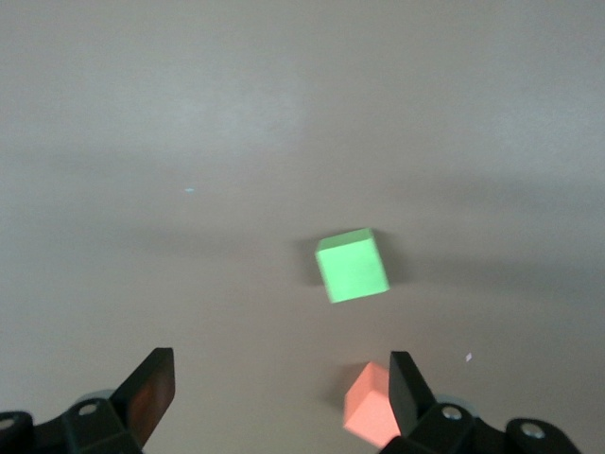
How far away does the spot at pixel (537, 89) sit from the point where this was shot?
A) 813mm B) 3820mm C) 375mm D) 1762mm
C) 375mm
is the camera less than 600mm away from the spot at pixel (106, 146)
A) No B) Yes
B) Yes
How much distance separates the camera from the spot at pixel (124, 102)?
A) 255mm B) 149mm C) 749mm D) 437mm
D) 437mm
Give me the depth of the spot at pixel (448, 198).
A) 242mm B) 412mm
B) 412mm
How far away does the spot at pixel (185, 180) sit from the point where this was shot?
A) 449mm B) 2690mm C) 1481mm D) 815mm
A) 449mm
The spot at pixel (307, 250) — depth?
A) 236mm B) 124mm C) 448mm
C) 448mm
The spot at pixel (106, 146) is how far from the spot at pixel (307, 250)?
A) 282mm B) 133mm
A) 282mm
